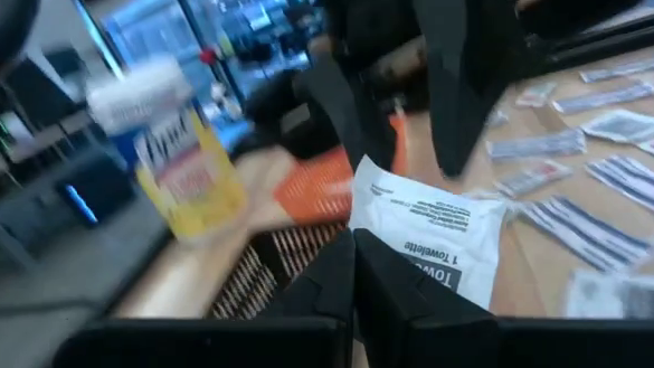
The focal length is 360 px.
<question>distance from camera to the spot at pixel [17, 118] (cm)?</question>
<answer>309.0</answer>
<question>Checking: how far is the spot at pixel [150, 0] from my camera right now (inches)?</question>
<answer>165.7</answer>
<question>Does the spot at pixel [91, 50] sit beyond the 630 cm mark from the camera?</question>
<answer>No.</answer>
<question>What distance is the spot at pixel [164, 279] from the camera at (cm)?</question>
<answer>41.6</answer>
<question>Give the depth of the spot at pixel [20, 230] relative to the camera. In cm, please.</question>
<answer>307.2</answer>
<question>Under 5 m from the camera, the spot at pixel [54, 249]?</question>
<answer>Yes.</answer>
